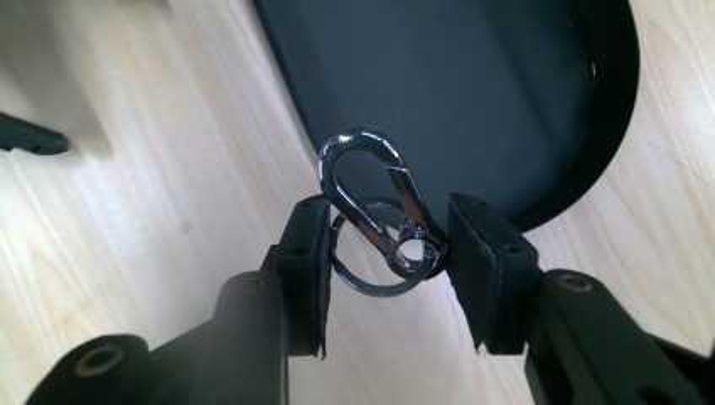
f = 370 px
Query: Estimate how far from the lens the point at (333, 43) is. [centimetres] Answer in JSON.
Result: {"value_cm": 18.9}
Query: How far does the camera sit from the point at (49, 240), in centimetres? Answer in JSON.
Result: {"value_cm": 19.2}
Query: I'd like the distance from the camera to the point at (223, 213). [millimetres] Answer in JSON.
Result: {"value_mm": 194}
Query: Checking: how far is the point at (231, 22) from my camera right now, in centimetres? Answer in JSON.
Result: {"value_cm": 18.9}
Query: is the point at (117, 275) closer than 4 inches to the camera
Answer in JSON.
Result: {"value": false}
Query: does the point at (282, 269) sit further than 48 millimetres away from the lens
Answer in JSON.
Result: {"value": true}
